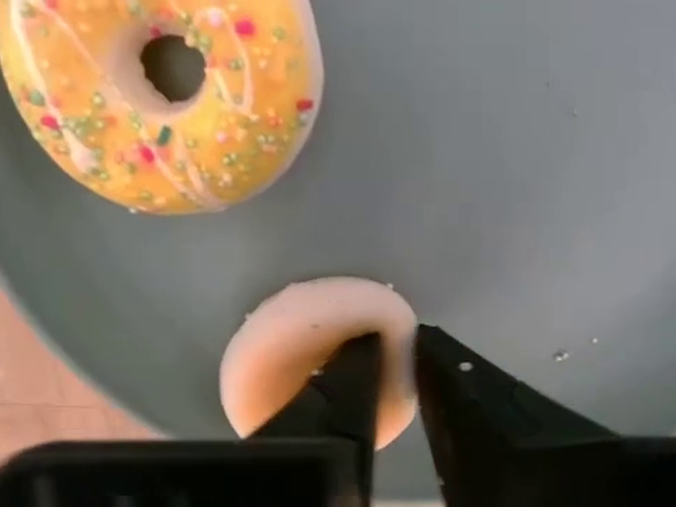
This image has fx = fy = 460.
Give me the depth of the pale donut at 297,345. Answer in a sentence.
Along the camera's viewing axis, the pale donut at 297,345 is 3.9 in out.

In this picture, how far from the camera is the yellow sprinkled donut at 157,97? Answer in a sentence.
From the lens, the yellow sprinkled donut at 157,97 is about 3.2 in away.

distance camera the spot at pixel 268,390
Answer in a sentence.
The spot at pixel 268,390 has a depth from the camera of 4.0 in.

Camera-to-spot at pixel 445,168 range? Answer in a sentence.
The photo places the spot at pixel 445,168 at a depth of 3.9 in.

